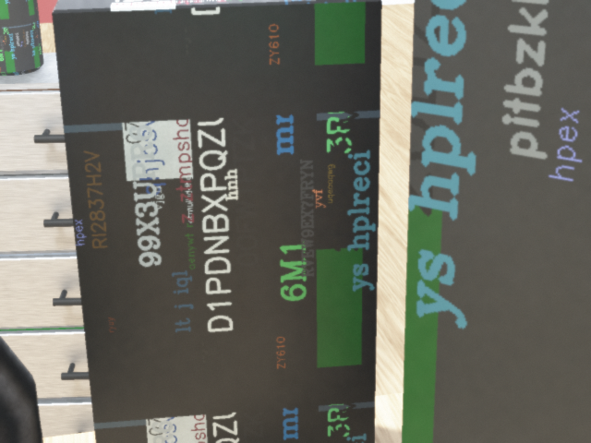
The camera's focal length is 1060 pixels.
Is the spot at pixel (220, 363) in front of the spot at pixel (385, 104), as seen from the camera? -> Yep
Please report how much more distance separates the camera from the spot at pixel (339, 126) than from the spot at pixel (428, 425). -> 2.0 inches
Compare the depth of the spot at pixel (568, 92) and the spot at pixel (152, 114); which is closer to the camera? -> The spot at pixel (568, 92)
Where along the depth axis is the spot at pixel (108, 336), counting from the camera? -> 13.5 inches
